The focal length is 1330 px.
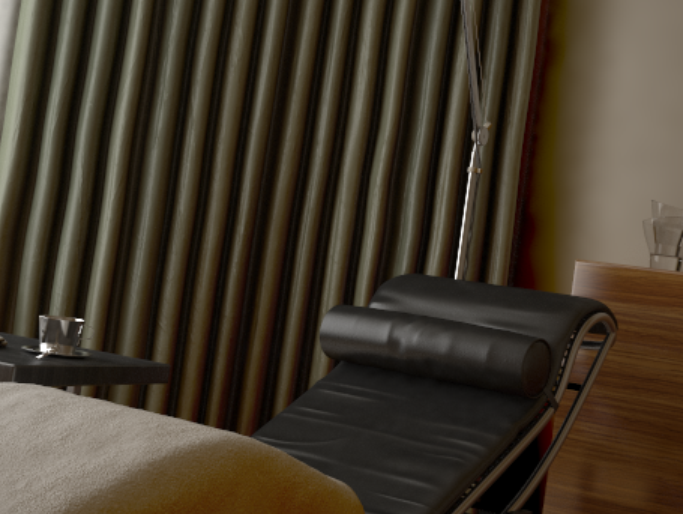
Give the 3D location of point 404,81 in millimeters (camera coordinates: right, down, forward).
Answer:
(190, -526, 3965)

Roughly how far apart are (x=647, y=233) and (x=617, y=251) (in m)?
0.42

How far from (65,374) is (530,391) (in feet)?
3.16

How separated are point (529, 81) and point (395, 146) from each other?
1.49ft

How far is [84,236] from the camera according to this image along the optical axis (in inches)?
151

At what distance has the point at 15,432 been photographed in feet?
6.99

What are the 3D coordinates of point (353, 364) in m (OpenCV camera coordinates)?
(0.03, 0.25, 3.16)

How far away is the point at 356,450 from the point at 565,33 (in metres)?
1.87

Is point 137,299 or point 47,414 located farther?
point 137,299

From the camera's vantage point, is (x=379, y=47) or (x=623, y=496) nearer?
(x=623, y=496)

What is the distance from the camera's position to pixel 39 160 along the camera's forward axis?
3.84 meters

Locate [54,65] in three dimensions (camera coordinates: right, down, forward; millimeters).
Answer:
(-814, -547, 3834)

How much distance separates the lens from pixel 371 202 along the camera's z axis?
13.0ft

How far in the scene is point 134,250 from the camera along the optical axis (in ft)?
12.6

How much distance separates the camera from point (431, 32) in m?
3.96

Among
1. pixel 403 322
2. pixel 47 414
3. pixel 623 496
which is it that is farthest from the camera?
pixel 623 496

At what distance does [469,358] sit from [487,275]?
114 cm

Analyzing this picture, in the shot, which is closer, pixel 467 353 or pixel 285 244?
pixel 467 353

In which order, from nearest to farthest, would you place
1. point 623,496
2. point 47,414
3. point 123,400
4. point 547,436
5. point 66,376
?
1. point 47,414
2. point 66,376
3. point 623,496
4. point 123,400
5. point 547,436

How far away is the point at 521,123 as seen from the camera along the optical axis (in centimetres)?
398

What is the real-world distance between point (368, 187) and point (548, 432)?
3.07 ft

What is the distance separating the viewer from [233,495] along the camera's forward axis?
6.75 ft

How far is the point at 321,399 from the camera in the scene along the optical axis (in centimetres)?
304
